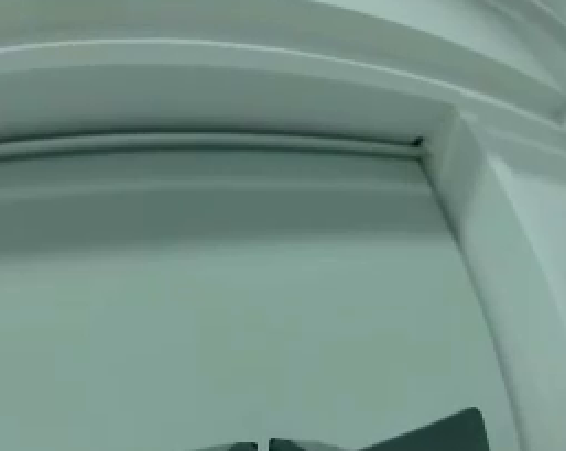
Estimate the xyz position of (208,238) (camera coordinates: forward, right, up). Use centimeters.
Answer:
(74.2, -16.9, -2.8)

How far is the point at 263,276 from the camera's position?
2.405 ft

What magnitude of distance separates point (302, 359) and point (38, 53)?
905mm

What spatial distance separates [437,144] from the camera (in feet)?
3.60

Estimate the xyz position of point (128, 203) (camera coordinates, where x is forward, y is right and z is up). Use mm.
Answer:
(730, -354, 57)

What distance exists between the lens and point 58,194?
68.9cm

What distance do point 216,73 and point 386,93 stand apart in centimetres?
48.0

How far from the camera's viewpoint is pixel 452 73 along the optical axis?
1.16m

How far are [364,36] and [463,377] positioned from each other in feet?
3.36

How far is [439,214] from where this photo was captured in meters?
1.03

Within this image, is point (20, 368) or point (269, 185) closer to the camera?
point (20, 368)

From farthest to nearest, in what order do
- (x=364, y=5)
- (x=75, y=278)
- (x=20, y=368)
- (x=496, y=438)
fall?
(x=364, y=5)
(x=496, y=438)
(x=75, y=278)
(x=20, y=368)

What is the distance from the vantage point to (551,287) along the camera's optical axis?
725 millimetres

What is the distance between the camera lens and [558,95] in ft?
4.46

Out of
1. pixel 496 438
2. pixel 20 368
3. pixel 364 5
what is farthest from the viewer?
pixel 364 5

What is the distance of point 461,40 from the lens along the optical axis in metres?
1.09

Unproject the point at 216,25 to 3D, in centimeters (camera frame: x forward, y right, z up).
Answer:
(84.8, -17.3, 55.0)

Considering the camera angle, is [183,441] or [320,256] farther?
[320,256]

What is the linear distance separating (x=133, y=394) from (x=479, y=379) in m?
0.85

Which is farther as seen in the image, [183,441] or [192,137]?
[192,137]

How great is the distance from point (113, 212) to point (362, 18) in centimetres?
88.1

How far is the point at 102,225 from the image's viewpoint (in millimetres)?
683

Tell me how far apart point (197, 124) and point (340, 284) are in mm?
560
